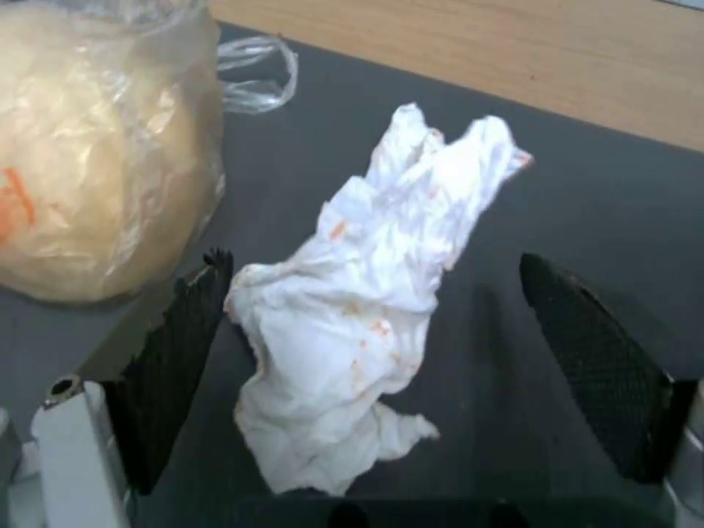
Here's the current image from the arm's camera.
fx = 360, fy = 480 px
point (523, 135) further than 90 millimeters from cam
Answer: Yes.
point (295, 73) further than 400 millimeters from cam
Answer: No.
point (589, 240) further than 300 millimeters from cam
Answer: No.
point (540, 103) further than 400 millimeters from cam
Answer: No.
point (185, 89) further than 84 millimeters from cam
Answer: Yes.
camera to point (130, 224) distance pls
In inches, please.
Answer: 4.2 inches.
